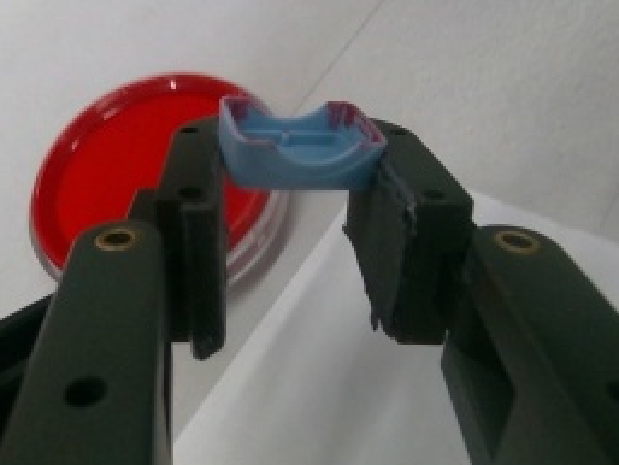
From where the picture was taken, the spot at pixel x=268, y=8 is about 0.199 m away.
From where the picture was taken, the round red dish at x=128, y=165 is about 0.154 m away.
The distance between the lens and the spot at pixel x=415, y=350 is 0.129 m.
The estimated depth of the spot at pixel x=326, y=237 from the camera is 0.147 m.
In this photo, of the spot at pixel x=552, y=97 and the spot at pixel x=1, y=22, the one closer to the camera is the spot at pixel x=552, y=97.
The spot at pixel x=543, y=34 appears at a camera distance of 0.171 m.
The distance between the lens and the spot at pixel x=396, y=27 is 0.183 m.
